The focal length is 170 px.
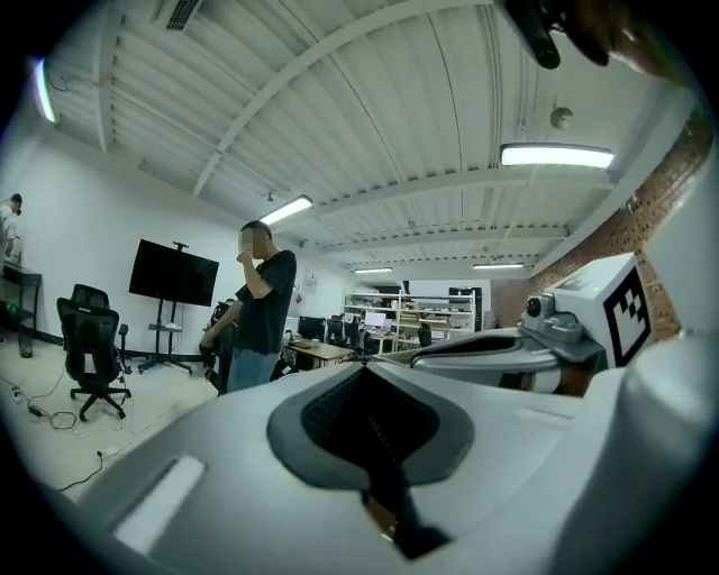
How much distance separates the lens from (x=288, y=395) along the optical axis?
0.066 metres

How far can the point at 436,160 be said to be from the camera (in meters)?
1.992

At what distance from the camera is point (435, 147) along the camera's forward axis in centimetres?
181.1

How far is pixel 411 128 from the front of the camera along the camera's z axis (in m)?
1.610

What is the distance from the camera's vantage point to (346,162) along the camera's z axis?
2.178 metres

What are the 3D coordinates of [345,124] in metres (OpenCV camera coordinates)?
(-0.219, -1.798, 1.610)

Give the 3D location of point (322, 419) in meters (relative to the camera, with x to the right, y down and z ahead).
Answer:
(-0.020, 0.071, 0.067)

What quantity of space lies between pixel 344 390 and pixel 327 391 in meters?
0.015

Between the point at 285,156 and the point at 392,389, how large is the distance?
2935 mm

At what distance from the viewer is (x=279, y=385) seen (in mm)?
72

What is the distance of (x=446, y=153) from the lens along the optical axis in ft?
6.073

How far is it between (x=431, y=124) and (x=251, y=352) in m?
2.770

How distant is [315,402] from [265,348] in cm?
113.0

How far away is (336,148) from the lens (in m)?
1.966

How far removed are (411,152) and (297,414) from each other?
263.3 cm

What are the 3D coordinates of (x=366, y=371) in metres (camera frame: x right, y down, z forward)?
(0.002, 0.061, 0.099)

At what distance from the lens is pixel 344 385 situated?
0.085 meters
